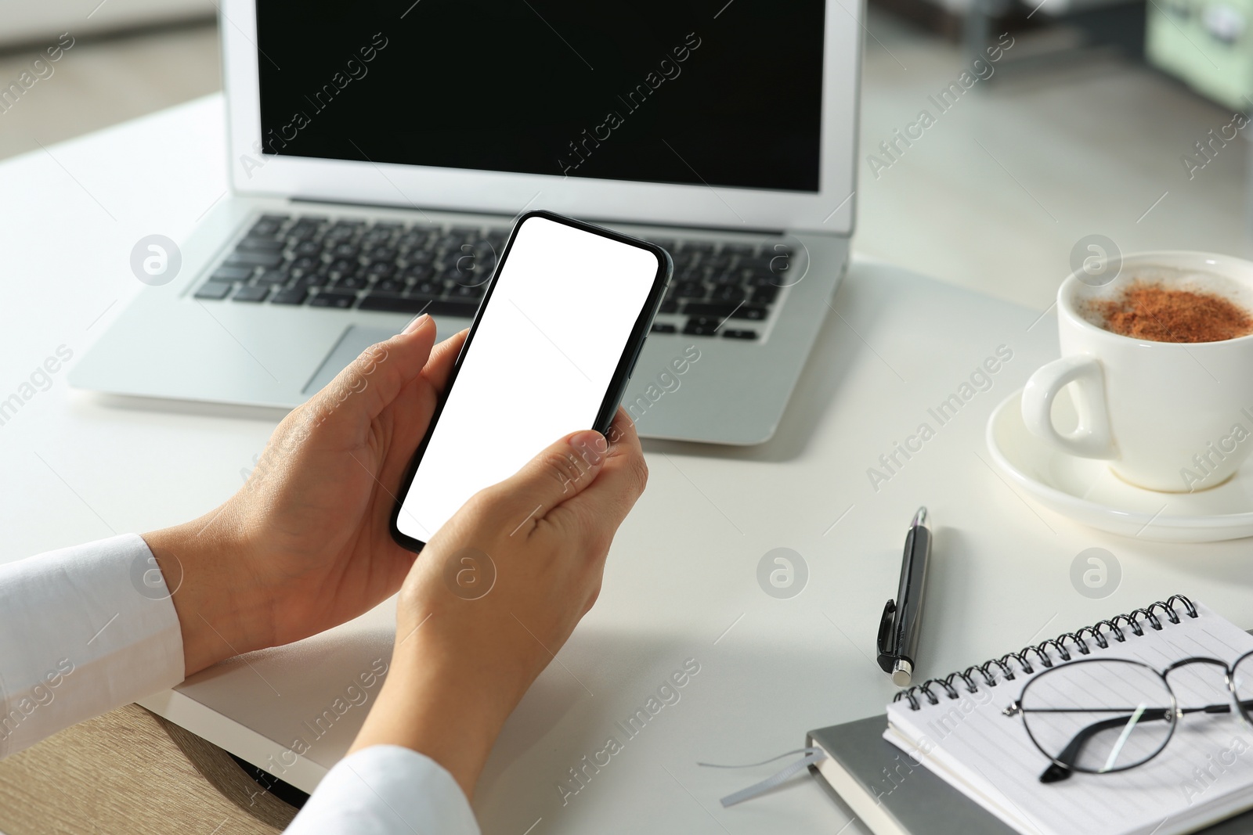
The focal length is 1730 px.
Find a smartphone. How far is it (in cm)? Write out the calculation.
Position in the image: (534, 362)
Endpoints: (401, 545), (626, 237)
Span in pixels = sqrt((626 - 401)^2 + (545 - 237)^2) = 381 px
Actual span ≈ 14.9 cm
Distance = focal length * actual span / span in pixels = 1730 * 14.9 / 381 = 67.7 cm
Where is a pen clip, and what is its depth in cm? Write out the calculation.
Position in the image: (887, 636)
Endpoints: (886, 671), (890, 600)
Span in pixels = sqrt((890 - 886)^2 + (671 - 600)^2) = 71 px
Actual span ≈ 2.6 cm
Distance = focal length * actual span / span in pixels = 1730 * 2.6 / 71 = 63.4 cm
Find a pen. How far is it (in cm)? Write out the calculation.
Position in the image: (906, 606)
Endpoints: (893, 684), (924, 507)
Span in pixels = sqrt((924 - 893)^2 + (684 - 507)^2) = 180 px
Actual span ≈ 6.6 cm
Distance = focal length * actual span / span in pixels = 1730 * 6.6 / 180 = 63.4 cm
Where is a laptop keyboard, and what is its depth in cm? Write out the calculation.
Position in the image: (465, 275)
Endpoints: (219, 264), (776, 289)
Span in pixels = sqrt((776 - 219)^2 + (289 - 264)^2) = 558 px
Actual span ≈ 28.3 cm
Distance = focal length * actual span / span in pixels = 1730 * 28.3 / 558 = 87.7 cm
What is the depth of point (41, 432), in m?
0.79
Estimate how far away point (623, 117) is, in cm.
88.1
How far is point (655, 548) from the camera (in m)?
0.70
